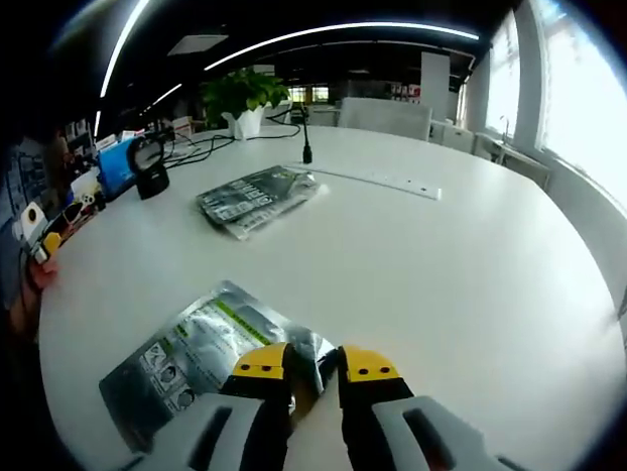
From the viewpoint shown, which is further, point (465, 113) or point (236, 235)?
point (465, 113)

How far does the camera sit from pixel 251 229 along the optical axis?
23.0 cm

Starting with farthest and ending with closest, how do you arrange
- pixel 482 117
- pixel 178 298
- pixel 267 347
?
pixel 482 117 → pixel 178 298 → pixel 267 347

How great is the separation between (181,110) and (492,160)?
6.734 meters

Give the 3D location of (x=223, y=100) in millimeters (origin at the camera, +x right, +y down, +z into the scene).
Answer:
(-342, -505, 629)

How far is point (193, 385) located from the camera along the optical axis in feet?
0.294

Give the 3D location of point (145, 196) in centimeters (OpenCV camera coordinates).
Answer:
(-36.0, -8.7, 34.7)

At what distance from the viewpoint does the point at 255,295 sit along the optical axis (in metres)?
0.158

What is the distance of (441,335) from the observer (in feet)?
0.386

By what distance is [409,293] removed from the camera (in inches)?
5.94

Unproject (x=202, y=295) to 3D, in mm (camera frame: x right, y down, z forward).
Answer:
(-94, 49, 157)

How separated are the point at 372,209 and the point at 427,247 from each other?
88 mm

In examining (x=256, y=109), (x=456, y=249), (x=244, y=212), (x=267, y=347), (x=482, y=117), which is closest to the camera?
(x=267, y=347)

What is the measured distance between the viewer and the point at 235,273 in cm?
17.7

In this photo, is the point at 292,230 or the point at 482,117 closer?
the point at 292,230

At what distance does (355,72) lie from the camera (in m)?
4.148

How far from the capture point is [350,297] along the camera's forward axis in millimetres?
153

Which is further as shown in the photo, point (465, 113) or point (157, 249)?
point (465, 113)

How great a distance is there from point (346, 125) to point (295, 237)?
913 mm

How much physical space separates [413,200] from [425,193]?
0.137ft

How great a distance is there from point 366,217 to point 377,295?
4.44 inches

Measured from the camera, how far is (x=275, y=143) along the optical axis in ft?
2.020

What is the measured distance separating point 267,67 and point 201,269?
6211 millimetres
